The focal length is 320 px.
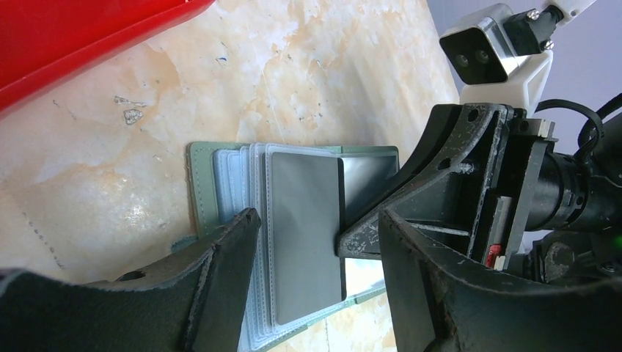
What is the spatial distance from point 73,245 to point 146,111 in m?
0.058

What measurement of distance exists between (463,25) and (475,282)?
0.181 meters

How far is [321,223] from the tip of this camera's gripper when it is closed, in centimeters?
3.2

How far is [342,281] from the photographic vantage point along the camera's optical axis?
0.189 m

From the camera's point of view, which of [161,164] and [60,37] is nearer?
[60,37]

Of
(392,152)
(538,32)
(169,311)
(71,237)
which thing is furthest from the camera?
(392,152)

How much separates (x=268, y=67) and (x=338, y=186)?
83 mm

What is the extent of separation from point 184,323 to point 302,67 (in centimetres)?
17.9

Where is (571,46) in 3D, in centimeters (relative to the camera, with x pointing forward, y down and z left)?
(45.0, -18.6, -36.7)

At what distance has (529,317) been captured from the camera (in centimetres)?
4.7

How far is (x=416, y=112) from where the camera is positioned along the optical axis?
35.2 centimetres

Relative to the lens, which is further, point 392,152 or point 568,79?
point 568,79

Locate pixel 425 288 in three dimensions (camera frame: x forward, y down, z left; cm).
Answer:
(8.5, 3.0, -2.9)

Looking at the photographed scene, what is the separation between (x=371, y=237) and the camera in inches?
7.40

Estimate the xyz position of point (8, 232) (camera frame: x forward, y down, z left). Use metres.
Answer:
(0.096, 0.017, 0.094)

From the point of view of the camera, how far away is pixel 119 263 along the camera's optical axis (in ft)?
0.380

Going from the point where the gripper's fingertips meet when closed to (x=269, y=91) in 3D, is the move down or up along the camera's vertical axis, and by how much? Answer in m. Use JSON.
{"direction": "up", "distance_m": 0.069}

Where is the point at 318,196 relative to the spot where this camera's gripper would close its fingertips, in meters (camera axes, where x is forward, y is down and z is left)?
(0.032, -0.007, -0.001)

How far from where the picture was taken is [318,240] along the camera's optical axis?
0.584ft

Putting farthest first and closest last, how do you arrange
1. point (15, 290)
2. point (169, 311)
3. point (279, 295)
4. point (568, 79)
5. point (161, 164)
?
1. point (568, 79)
2. point (279, 295)
3. point (161, 164)
4. point (169, 311)
5. point (15, 290)

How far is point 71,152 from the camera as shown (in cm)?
11.0

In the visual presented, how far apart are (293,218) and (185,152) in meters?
0.062

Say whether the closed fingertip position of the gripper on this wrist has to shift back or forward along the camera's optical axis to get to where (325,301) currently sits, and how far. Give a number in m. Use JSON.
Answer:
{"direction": "forward", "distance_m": 0.027}

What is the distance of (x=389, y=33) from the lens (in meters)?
0.330

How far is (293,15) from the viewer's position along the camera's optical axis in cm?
21.5

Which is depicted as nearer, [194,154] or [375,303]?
[194,154]
